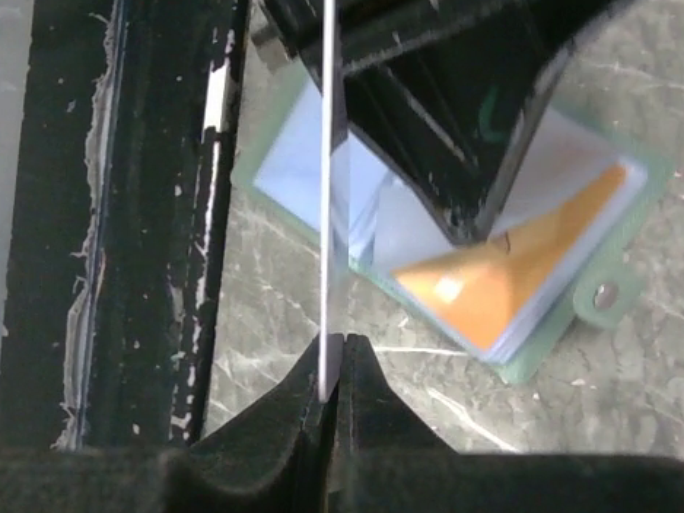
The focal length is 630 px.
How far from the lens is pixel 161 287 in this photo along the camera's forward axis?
1.017 feet

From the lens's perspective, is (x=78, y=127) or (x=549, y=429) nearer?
(x=549, y=429)

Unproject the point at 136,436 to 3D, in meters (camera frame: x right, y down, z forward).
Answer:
(-0.101, 0.088, 0.312)

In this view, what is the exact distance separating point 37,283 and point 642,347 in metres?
0.288

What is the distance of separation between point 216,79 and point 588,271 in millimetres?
189

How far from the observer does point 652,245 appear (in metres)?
0.237

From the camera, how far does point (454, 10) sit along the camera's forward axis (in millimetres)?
134

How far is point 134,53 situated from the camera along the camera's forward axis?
318 millimetres

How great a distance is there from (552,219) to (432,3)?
0.136 meters

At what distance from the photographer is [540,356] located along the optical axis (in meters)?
0.250

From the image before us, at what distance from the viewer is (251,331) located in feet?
0.963

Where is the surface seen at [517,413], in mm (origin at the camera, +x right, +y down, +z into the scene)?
(71, 63, 252)

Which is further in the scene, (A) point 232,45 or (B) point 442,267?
(A) point 232,45

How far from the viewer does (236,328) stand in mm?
296

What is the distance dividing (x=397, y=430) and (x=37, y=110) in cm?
31.4

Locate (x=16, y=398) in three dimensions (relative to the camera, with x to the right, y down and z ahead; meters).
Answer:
(-0.168, 0.074, 0.332)

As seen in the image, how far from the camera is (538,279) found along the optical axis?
247 mm

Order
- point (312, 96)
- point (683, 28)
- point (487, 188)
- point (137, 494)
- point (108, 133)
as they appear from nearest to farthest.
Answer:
point (137, 494), point (487, 188), point (683, 28), point (312, 96), point (108, 133)

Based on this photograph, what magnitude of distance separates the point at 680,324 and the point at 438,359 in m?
0.094

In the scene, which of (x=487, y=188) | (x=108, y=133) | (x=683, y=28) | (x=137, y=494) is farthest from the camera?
(x=108, y=133)

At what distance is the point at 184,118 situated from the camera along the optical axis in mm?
308

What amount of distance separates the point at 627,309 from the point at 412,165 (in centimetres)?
10.8

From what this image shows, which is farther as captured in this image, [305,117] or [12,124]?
[12,124]
